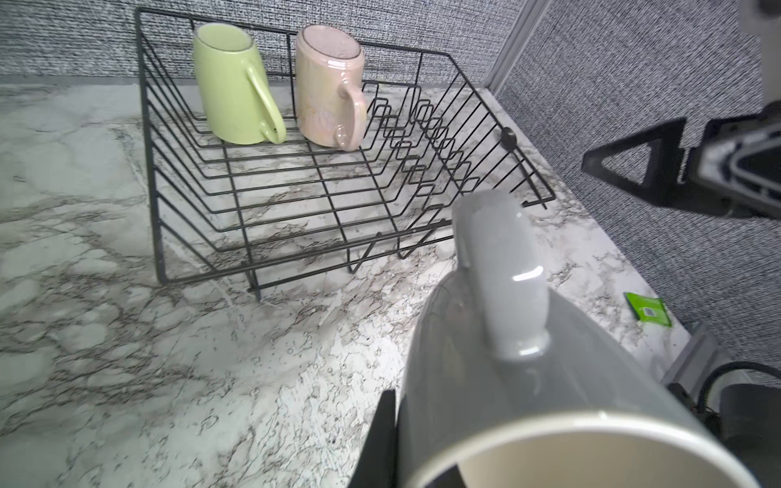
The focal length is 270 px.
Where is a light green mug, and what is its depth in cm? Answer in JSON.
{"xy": [240, 107], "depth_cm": 32.7}
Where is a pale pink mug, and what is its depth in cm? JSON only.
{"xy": [329, 55], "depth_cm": 32.2}
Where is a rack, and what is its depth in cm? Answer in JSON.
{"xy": [283, 212], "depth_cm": 35.9}
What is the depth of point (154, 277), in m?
0.278
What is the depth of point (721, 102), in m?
0.461
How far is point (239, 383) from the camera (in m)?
0.260
